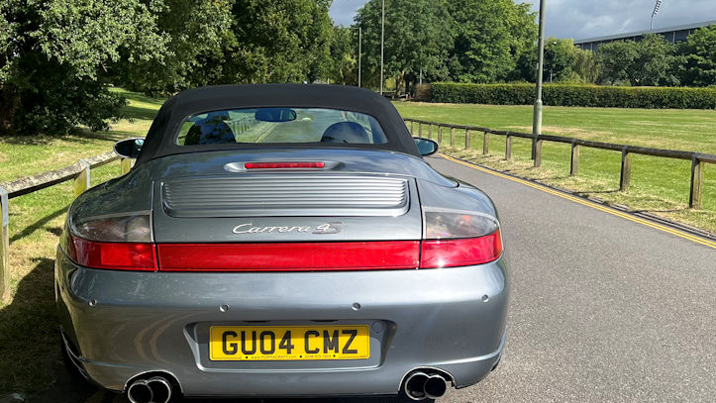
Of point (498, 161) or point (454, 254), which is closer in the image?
point (454, 254)

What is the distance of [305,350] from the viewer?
2889 millimetres

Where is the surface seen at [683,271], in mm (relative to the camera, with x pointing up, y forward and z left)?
(-628, 7089, -2943)

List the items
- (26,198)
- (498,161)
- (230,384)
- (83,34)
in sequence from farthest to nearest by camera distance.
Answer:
(498,161) → (83,34) → (26,198) → (230,384)

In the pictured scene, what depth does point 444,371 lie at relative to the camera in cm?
303

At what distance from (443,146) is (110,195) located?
24.8 m

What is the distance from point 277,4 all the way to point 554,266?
126 ft

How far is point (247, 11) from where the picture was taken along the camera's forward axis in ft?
137

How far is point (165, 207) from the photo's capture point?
293 cm

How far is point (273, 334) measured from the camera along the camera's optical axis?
286 cm

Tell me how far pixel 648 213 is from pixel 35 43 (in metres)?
14.9

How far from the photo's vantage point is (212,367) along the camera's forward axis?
2.86m

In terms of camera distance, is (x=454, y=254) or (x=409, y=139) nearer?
(x=454, y=254)

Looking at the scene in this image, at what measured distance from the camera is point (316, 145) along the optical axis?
396cm

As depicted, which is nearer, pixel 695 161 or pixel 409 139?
pixel 409 139

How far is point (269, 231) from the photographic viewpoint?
2856 mm

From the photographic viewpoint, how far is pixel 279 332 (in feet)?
9.41

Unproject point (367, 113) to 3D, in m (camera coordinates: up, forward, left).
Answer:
(0.52, 4.29, -0.05)

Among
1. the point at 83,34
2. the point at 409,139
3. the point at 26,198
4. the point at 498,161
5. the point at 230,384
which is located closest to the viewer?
the point at 230,384

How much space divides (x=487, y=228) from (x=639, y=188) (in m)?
12.3

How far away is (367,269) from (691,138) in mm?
36572

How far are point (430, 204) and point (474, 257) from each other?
0.29m

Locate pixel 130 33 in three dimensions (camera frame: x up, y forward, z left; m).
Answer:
(4.04, 16.77, 5.46)
